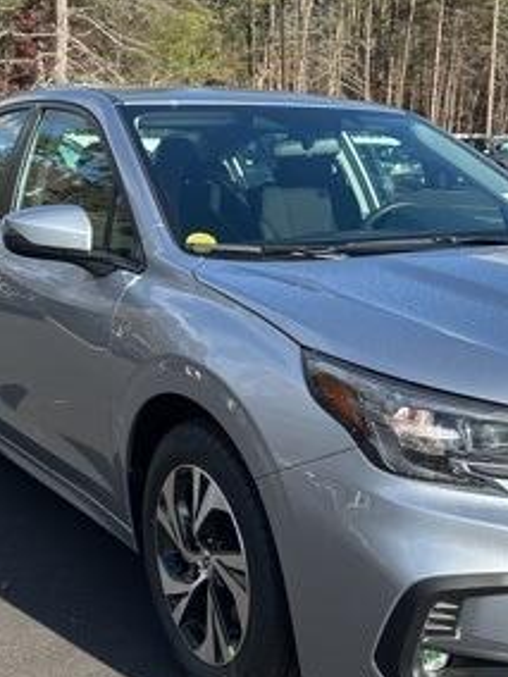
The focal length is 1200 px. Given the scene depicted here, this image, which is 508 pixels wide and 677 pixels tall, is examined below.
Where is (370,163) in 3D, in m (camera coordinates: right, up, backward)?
(0.41, 0.61, -4.14)

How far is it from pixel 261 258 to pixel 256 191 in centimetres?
47

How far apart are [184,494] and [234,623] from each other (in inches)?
14.6

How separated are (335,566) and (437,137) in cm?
239

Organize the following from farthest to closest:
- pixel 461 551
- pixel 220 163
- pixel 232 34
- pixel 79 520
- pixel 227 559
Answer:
pixel 232 34 > pixel 79 520 > pixel 220 163 > pixel 227 559 > pixel 461 551

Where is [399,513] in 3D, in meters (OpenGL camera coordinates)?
(0.30, -0.37, -2.49)

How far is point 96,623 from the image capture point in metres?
3.80

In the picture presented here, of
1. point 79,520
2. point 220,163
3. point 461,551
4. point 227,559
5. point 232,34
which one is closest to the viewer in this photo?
point 461,551

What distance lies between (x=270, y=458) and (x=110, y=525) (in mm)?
1113

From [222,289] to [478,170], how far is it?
166 cm

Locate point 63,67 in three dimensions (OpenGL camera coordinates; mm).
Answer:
(-6140, 8789, -39882)

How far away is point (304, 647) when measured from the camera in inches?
108

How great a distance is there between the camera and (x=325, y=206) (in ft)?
12.5

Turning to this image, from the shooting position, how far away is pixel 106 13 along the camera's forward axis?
1671 inches

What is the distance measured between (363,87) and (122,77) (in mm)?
35194

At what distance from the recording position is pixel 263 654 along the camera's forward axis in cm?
289

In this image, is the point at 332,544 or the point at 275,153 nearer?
the point at 332,544

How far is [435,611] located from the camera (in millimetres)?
2454

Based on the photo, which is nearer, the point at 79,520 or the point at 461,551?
the point at 461,551

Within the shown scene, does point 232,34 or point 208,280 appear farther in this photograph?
point 232,34

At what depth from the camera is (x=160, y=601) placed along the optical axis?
134 inches

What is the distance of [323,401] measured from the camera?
2.69 m

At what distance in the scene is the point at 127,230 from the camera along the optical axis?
3655 millimetres
